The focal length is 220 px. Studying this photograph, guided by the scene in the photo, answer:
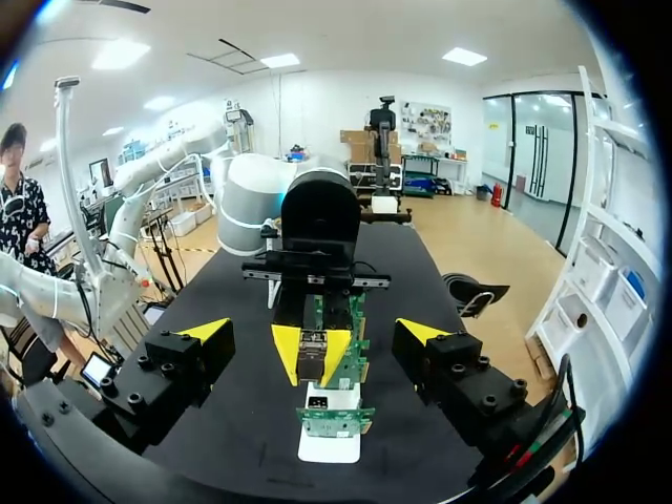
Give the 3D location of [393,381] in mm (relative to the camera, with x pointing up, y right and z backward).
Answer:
(-214, 111, -289)

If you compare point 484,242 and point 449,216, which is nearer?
point 484,242

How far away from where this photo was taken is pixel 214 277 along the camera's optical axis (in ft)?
1.868

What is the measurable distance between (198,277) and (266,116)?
4258 millimetres

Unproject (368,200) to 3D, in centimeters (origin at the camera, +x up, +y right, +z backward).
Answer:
(57.9, 57.6, -275.5)

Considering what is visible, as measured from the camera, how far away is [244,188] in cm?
30.6

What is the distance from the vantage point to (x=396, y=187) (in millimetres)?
3317

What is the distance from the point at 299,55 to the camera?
2.825 metres

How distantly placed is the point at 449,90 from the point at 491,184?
214.0 centimetres

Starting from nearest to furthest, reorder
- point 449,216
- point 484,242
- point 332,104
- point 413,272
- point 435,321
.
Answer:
point 435,321, point 413,272, point 484,242, point 449,216, point 332,104

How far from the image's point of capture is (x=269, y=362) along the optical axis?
13.21 inches

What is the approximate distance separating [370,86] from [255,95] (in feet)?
7.454

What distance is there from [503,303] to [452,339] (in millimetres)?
1907

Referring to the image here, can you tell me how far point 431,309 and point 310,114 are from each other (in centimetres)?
423.9

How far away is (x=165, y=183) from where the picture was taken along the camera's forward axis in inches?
108.67

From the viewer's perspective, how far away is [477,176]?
3824mm

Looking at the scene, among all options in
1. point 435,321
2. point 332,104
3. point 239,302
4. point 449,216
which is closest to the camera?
point 435,321

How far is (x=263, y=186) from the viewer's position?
0.313 meters

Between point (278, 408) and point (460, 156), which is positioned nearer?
point (278, 408)

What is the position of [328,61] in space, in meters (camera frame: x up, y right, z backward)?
(3.412, 0.099, -3.062)

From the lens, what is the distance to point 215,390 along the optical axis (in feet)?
0.905

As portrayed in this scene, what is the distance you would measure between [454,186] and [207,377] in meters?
4.793
